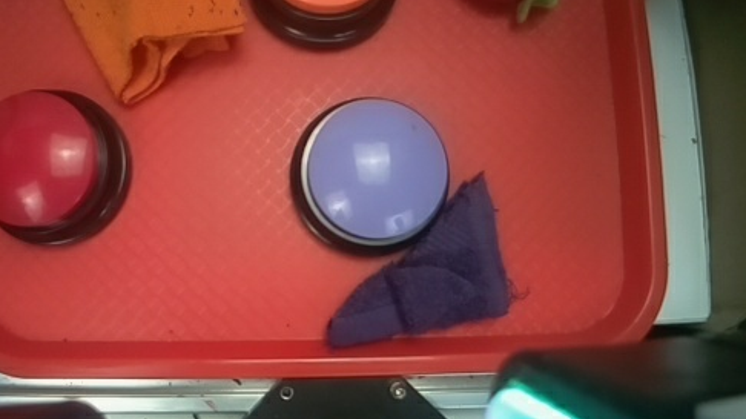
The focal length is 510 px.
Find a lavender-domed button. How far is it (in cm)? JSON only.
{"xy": [376, 172], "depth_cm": 26.8}
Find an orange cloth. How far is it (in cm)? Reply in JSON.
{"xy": [148, 2], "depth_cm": 26.3}
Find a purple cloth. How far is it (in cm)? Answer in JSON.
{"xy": [435, 273], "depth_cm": 27.3}
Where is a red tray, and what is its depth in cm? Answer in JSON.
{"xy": [224, 321], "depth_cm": 29.4}
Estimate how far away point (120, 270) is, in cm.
29.4
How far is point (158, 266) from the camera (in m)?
0.29
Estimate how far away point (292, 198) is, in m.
0.29
